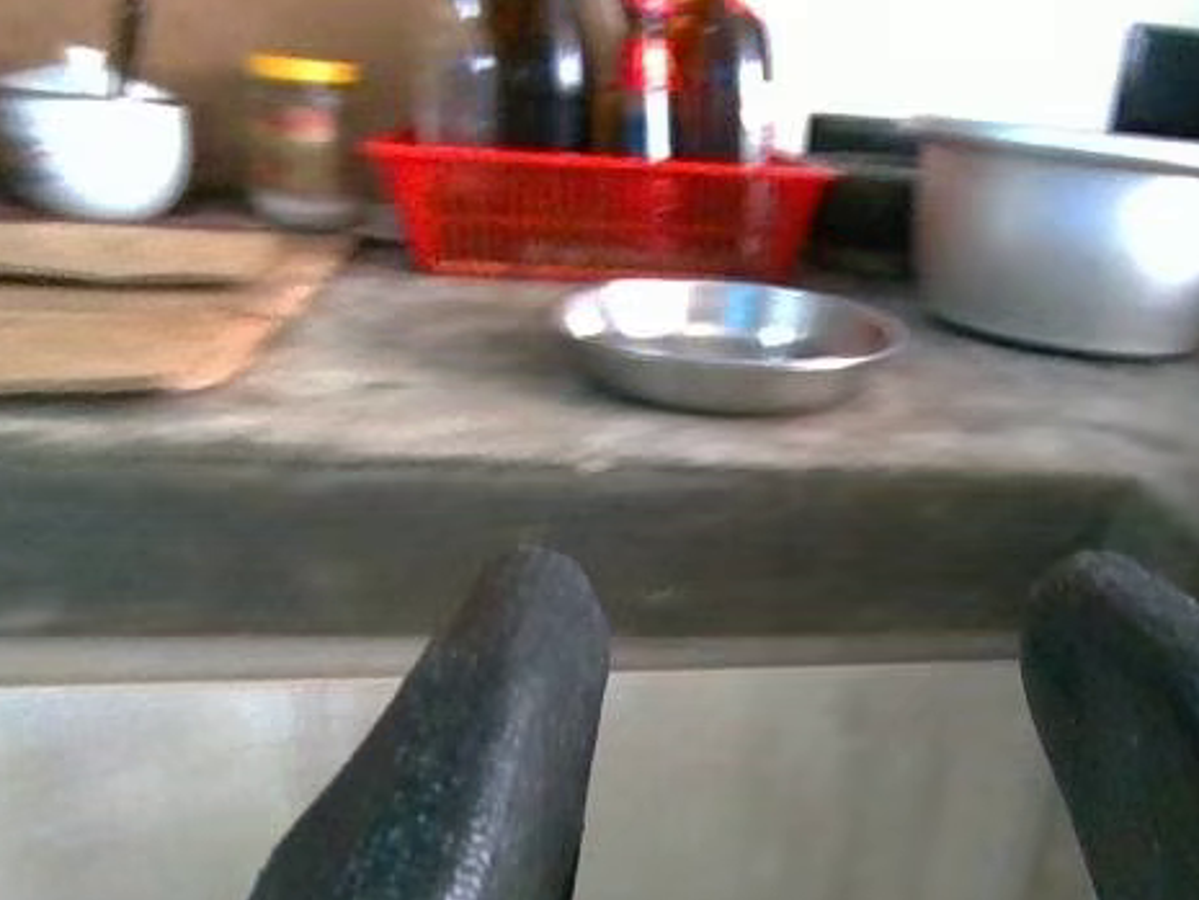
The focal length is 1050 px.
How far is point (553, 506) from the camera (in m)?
0.406
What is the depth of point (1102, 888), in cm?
8.5
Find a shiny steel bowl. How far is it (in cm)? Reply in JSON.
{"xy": [779, 339], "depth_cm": 57.6}
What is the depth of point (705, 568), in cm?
42.8
